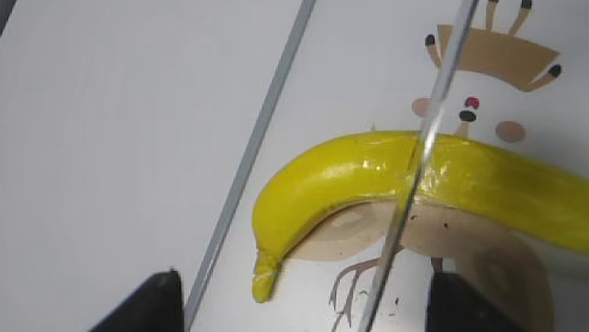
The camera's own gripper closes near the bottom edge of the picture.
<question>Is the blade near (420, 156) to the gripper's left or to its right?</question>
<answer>Right.</answer>
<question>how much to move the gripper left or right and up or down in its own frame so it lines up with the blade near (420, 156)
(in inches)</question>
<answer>2.2 inches right, 0.8 inches down.</answer>
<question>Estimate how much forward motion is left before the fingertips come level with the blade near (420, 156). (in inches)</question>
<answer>Roughly 6.1 inches.</answer>
